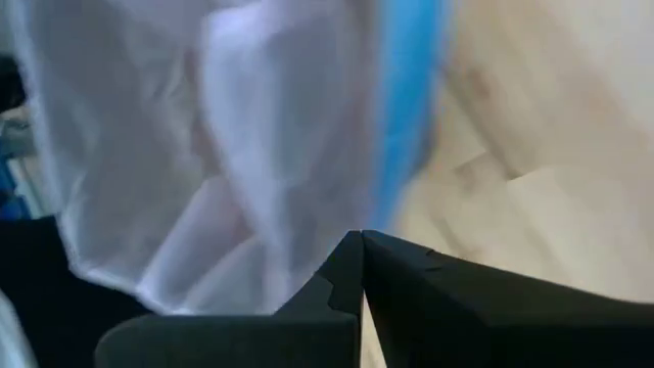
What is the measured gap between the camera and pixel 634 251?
0.24m

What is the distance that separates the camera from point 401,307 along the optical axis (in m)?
0.06

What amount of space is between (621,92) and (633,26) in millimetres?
42

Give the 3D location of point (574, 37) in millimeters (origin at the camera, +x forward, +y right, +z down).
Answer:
(236, 177, -107)

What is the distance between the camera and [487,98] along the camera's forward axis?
27.3 cm

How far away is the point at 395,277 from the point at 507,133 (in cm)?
24.6

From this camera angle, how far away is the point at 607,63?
0.751ft

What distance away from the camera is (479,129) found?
281mm

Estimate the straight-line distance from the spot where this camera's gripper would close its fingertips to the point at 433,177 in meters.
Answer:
0.22

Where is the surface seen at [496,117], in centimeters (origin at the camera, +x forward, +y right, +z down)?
(27.3, 13.8, -5.7)

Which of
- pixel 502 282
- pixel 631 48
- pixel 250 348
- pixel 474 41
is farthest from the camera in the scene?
pixel 474 41

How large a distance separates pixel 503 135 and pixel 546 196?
0.06 metres

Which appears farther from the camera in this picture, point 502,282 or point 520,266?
point 520,266

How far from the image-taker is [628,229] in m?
0.24

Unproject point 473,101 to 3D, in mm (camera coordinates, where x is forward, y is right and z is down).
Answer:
(280, 123, -72)

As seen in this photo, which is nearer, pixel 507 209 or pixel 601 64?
pixel 601 64

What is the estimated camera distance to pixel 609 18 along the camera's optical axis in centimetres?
22.4

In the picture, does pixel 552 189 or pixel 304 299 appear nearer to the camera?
pixel 304 299

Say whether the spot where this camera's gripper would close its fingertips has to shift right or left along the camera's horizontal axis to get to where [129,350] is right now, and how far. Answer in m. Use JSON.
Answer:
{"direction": "left", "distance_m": 0.033}

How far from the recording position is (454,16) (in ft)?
0.90

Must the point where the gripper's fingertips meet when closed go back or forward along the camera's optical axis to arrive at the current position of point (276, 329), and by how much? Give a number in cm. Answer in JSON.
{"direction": "back", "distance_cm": 7.2}

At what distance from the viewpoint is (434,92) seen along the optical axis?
11.63 inches

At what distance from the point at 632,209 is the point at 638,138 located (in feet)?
0.17

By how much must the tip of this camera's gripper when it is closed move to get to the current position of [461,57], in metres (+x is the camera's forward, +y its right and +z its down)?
(0.170, 0.102, -0.127)

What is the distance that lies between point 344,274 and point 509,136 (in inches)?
9.84

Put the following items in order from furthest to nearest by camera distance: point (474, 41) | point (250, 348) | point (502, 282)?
point (474, 41) → point (502, 282) → point (250, 348)

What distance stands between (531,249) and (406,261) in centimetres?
25.6
